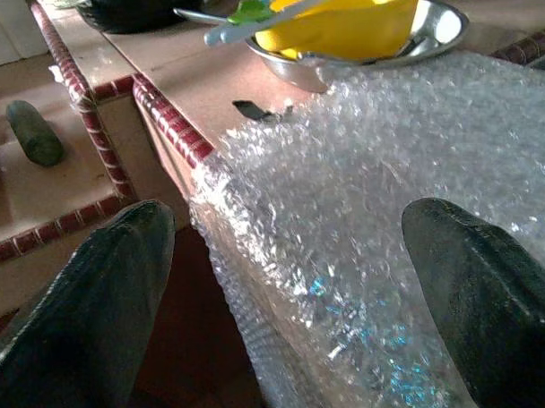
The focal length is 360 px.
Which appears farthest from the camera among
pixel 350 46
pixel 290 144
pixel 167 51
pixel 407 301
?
pixel 167 51

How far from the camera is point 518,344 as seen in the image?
0.190 feet

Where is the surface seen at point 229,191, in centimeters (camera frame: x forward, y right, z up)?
(17.1, -2.0, 0.6)

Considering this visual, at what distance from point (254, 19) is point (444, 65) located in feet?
0.364

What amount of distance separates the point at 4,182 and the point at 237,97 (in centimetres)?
31.2

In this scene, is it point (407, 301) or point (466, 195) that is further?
point (466, 195)

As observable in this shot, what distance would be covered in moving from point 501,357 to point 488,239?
21 mm

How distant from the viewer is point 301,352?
0.120 metres

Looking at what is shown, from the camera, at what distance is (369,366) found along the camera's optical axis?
0.336 feet

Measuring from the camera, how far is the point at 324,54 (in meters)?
0.222

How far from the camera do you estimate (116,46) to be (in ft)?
1.268

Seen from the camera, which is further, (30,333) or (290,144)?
(290,144)

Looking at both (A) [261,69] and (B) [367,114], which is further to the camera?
(A) [261,69]

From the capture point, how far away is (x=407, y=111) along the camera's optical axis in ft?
0.574

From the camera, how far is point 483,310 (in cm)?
6.6

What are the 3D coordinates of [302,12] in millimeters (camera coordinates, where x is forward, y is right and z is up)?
(218, 18, 118)

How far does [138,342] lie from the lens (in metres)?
0.074

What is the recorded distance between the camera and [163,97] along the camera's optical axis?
28.0 cm

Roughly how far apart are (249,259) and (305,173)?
4.7cm

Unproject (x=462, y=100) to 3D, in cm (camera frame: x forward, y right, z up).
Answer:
(17.2, 9.2, 5.0)

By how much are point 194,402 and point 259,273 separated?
0.769 m

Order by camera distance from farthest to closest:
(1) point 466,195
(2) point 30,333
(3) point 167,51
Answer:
(3) point 167,51, (1) point 466,195, (2) point 30,333

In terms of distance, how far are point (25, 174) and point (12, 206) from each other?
5.7 cm
